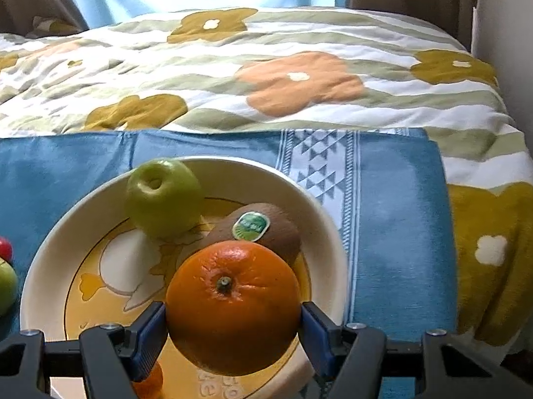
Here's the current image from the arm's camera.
Query: If the camera may only move in a straight line, which of the tangerine near (231,300) or the kiwi is the longer trip to bump?
Result: the kiwi
Query: If both were the same real size, which would look bigger in the photo: the tangerine near (231,300) or the kiwi?
Result: the tangerine
